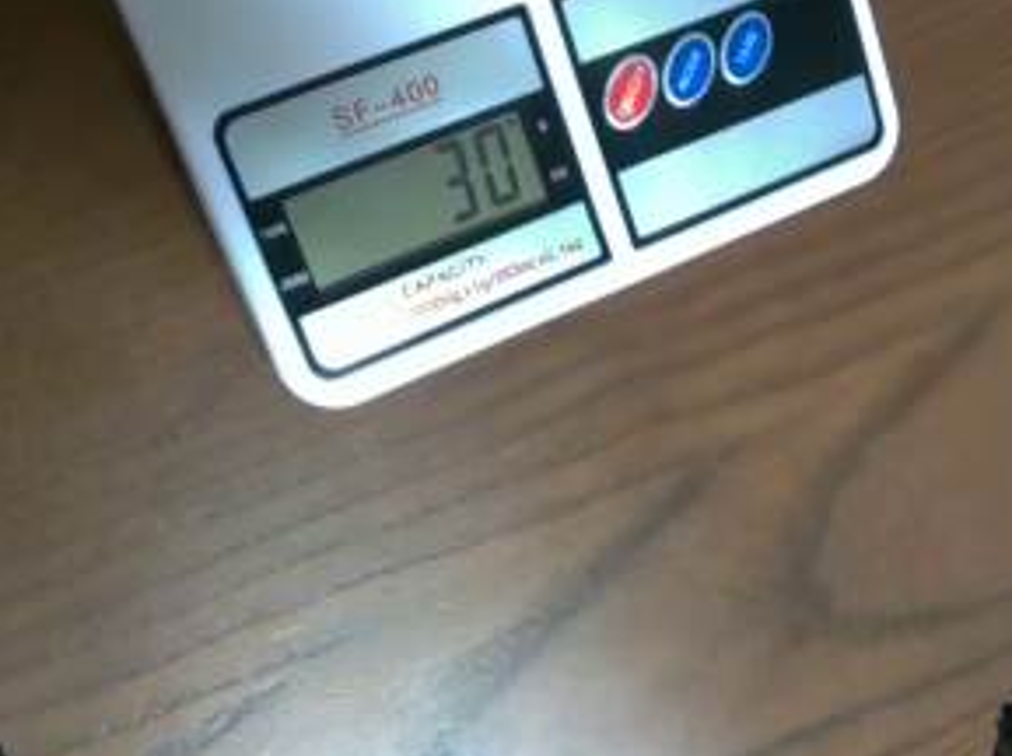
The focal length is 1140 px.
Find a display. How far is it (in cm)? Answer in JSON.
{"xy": [460, 183], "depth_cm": 23.0}
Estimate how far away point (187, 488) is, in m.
0.235
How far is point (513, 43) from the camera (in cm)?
22.9
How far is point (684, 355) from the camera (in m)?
0.264
